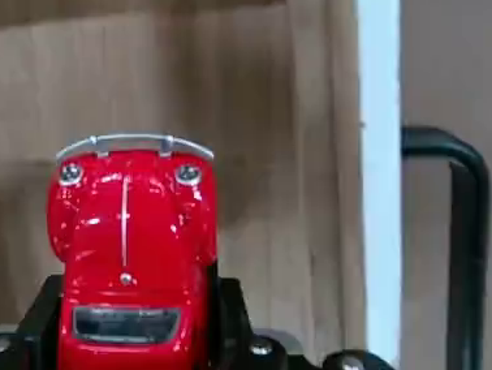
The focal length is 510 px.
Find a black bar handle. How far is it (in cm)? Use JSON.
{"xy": [423, 142], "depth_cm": 15.4}
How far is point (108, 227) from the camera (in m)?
0.126
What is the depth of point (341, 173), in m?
0.143
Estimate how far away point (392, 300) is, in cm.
13.5
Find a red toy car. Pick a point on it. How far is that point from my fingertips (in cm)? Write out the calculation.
Where the fingertips would meet: pixel (146, 301), depth ≈ 15.6 cm
Red toy car: pixel (132, 215), depth ≈ 12.7 cm
Ahead = object depth − fingertip depth = 12.7 − 15.6 = -2.9 cm
Right of the fingertips ≈ -0.2 cm
Down from the fingertips ≈ -3.1 cm
Straight-line distance = √(ahead² + right² + down²) = √((-2.9)² + (-0.2)² + (-3.1)²) = 4.2 cm
